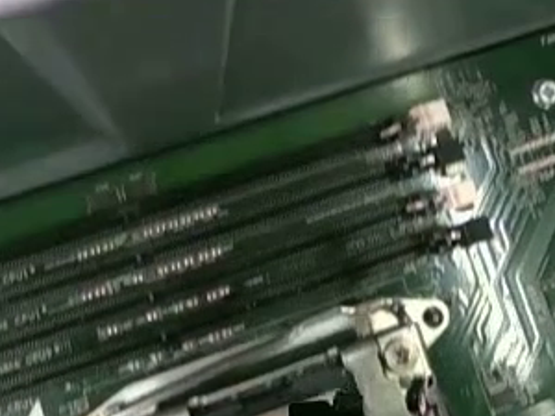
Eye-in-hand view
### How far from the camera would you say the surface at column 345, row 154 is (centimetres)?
The distance from the camera to the surface at column 345, row 154 is 19.2 centimeters.

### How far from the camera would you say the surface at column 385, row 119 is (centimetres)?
In this image, the depth of the surface at column 385, row 119 is roughly 19.3 centimeters.

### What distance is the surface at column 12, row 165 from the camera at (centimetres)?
The scene depth at the surface at column 12, row 165 is 15.8 centimeters.

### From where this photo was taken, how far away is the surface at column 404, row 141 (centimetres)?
In camera coordinates, the surface at column 404, row 141 has a depth of 18.8 centimeters.

